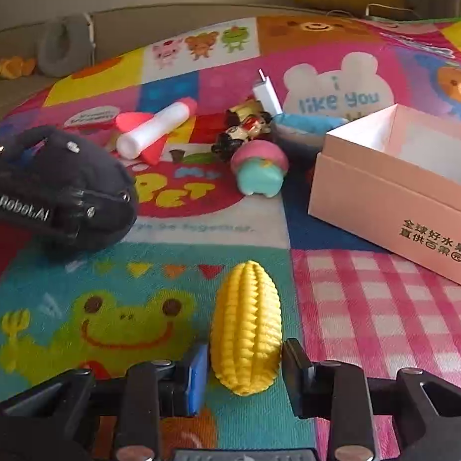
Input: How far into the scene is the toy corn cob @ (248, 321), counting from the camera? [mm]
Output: 133 mm.
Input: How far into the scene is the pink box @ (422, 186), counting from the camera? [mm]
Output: 216 mm.
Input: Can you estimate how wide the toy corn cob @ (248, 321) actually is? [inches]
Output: 1.0 in.
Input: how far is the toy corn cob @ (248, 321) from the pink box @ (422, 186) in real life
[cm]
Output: 15.6 cm.
